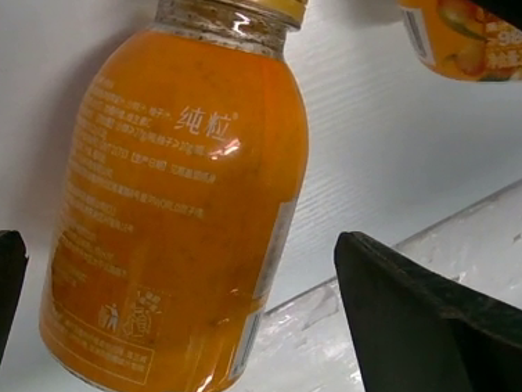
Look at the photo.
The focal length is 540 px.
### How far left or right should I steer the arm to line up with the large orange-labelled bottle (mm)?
3 millimetres right

